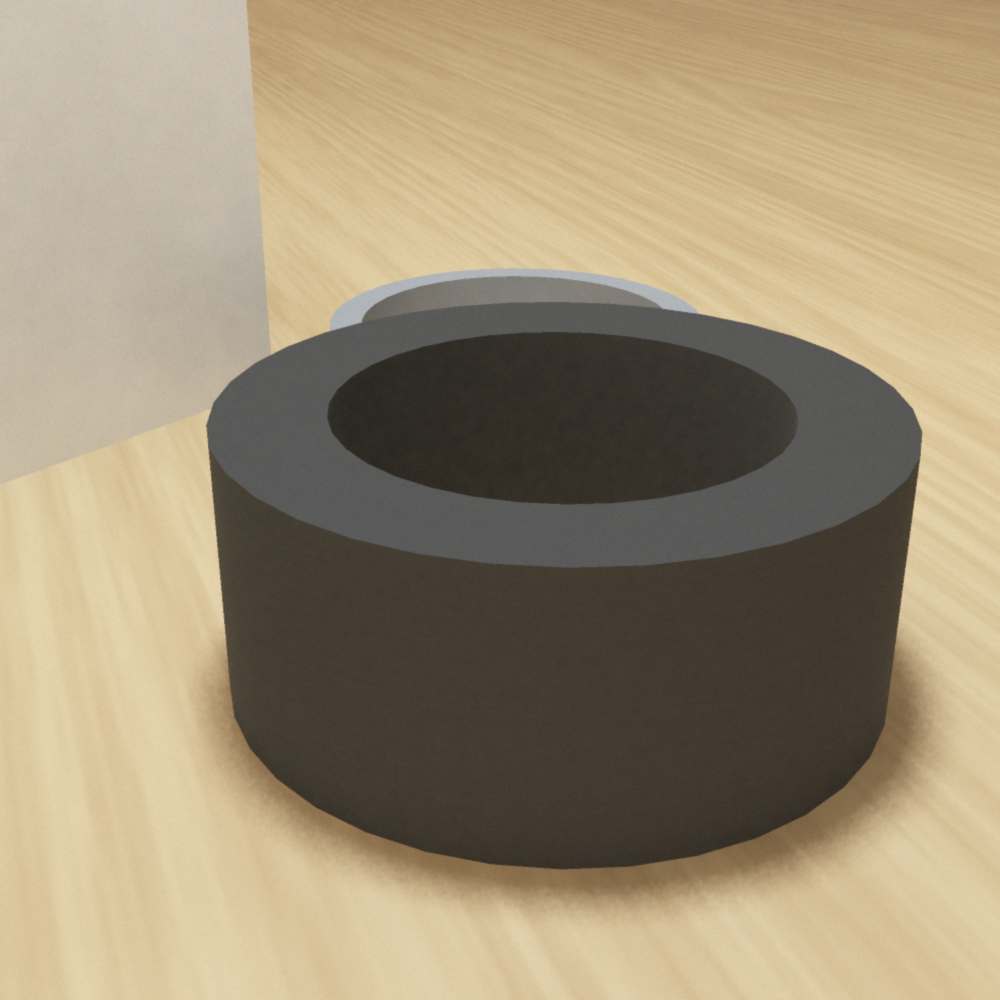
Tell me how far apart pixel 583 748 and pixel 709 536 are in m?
0.033

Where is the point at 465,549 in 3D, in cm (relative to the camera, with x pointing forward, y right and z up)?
(18.8, -0.4, -0.6)

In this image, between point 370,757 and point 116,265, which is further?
point 116,265

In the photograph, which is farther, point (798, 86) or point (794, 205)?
point (798, 86)

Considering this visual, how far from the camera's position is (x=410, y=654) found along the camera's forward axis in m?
0.195

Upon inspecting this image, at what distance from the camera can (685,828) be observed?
0.670 feet

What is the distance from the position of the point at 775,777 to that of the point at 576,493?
0.294 feet

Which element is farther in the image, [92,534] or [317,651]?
[92,534]

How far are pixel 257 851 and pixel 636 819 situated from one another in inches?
2.15

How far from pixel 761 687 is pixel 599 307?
107 mm

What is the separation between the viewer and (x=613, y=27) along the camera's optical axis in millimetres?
1068

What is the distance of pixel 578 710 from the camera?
193 millimetres

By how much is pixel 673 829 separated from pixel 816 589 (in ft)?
0.130

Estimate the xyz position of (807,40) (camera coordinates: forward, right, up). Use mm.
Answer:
(1003, 213, 319)

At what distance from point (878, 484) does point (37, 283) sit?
196 millimetres

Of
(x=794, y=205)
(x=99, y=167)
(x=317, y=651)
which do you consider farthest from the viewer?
(x=794, y=205)

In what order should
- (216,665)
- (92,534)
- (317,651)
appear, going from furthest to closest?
(92,534) → (216,665) → (317,651)

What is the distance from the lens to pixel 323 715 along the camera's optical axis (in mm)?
208

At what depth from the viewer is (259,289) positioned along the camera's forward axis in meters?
0.368

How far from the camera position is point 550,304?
285mm

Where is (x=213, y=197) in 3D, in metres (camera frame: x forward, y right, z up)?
(0.348, -0.069, 0.073)

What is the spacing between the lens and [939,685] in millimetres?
248

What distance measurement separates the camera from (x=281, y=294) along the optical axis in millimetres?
456
